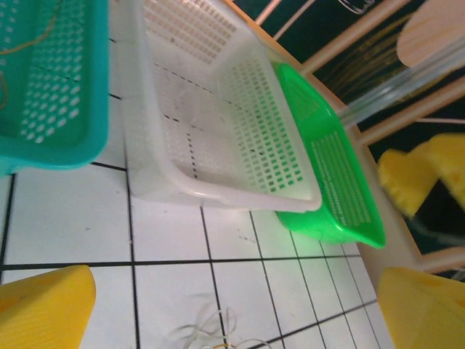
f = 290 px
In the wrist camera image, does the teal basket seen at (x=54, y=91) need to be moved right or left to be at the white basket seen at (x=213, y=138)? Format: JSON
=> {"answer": "right"}
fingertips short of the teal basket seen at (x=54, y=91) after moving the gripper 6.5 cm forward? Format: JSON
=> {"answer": true}
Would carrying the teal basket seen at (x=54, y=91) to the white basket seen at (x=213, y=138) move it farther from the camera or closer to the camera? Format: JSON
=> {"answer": "farther"}
